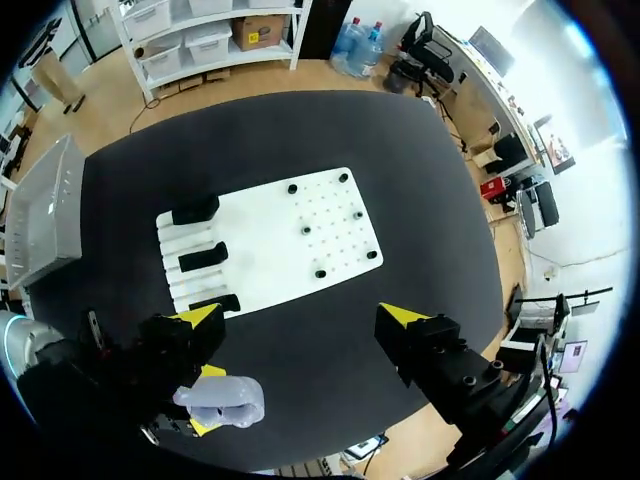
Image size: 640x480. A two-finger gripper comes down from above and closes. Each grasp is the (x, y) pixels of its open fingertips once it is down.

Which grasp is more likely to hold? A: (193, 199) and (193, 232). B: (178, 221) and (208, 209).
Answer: A

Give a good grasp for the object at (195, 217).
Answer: [[197, 196], [200, 231]]

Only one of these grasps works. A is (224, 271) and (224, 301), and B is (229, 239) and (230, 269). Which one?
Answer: B

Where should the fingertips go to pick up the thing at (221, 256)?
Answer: [[203, 243], [211, 275]]

